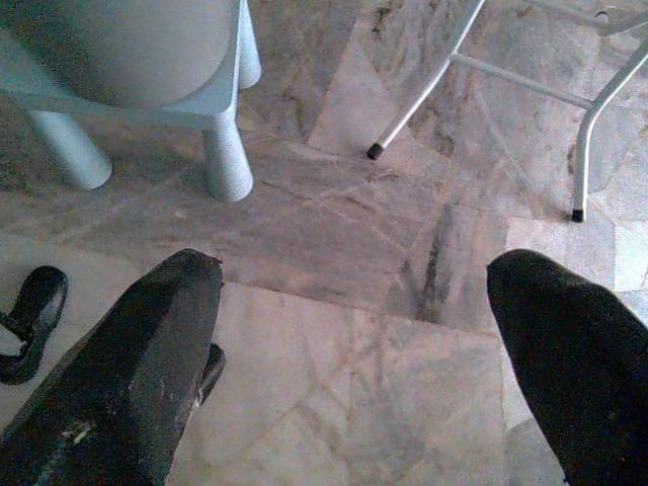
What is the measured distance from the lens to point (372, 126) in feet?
2.991

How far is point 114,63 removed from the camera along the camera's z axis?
0.408 metres

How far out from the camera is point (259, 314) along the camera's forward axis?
2.545ft

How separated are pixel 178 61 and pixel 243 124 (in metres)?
0.406

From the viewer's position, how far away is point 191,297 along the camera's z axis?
0.263ft

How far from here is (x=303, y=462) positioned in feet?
2.411

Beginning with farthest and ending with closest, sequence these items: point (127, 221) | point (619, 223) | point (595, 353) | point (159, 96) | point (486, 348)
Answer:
point (619, 223)
point (486, 348)
point (127, 221)
point (159, 96)
point (595, 353)

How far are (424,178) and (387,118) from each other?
0.528 feet

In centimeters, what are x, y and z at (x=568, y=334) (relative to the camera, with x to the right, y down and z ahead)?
(4.2, 1.7, 7.0)

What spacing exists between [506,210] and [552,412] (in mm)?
934

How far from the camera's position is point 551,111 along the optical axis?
1.015 m

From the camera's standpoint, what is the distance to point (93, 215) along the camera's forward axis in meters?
0.753

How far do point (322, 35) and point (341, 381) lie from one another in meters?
0.764

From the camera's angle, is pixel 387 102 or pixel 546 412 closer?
pixel 546 412

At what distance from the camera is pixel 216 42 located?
0.488 meters

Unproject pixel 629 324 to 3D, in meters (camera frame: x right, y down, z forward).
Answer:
(0.048, 0.014, 0.065)

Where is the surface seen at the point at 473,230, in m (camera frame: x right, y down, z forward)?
(0.324, -0.018, 0.903)

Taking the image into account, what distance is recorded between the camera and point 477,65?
820mm

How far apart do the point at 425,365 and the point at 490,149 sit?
520 mm

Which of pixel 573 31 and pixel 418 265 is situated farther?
pixel 573 31

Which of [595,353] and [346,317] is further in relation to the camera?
[346,317]

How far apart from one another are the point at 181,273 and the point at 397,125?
2.732ft

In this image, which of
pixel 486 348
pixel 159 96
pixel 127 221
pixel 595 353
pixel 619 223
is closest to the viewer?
pixel 595 353
